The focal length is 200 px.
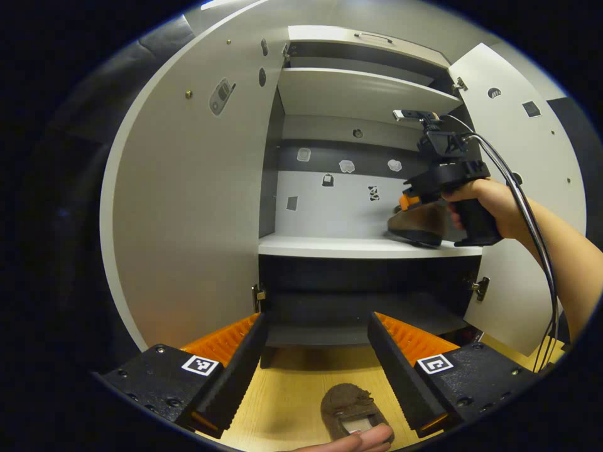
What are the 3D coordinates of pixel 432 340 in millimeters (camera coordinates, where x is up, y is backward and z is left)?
(-76, -79, -74)

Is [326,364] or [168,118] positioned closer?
[168,118]

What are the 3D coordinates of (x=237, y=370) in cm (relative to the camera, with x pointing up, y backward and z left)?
(-8.2, -7.3, 3.5)

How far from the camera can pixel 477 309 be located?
258 mm

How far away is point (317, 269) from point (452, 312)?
389 mm

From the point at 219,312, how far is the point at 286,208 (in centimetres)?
43.1

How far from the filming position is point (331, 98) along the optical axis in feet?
1.48

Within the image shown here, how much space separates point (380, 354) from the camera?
0.324 ft

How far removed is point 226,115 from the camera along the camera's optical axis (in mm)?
157

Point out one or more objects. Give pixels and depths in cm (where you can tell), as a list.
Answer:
- wooden floor [291, 402]
- cabinet [354, 248]: 32.2 cm

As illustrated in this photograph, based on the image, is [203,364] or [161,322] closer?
[203,364]

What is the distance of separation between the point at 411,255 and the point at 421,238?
0.06 meters

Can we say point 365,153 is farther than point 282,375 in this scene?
Yes

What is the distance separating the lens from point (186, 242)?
129mm

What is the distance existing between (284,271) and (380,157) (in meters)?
0.48

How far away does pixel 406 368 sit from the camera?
6.1 centimetres

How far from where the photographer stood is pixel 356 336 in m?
0.31

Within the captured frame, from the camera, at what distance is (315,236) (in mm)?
577
